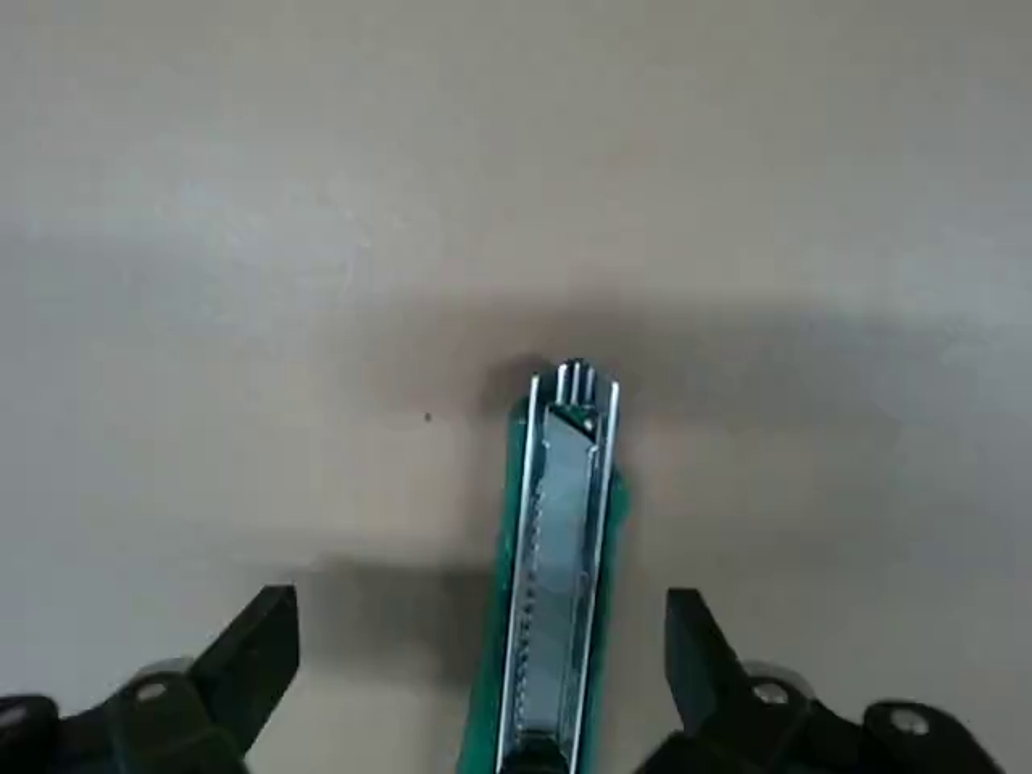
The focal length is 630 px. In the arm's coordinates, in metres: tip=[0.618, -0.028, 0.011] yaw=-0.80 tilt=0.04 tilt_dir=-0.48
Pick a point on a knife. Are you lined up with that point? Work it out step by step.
Knife: pixel (557, 582)
Going straight down, the gripper lands at: (485, 598)
Gap right in the image ~ 0.018 m
Gap up in the image ~ 0.007 m
Image right, in the arm's axes = (cos(yaw), sin(yaw)) = (cos(-0.80), sin(-0.80)) = (0.697, -0.717)
Image up, in the arm's axes = (-sin(yaw), cos(yaw)) = (0.717, 0.697)
Move = gap right * image right + gap up * image up = 0.018 * (0.697, -0.717) + 0.007 * (0.717, 0.697) = (0.018, -0.008) m
New position = tip + move = (0.618, -0.028) + (0.018, -0.008) = (0.636, -0.036) m
Distance to move = sqrt(0.018**2 + (-0.008)**2) = 0.01970 m
Lined up (within 0.02 m)? 0.01970 < 0.02, so yes
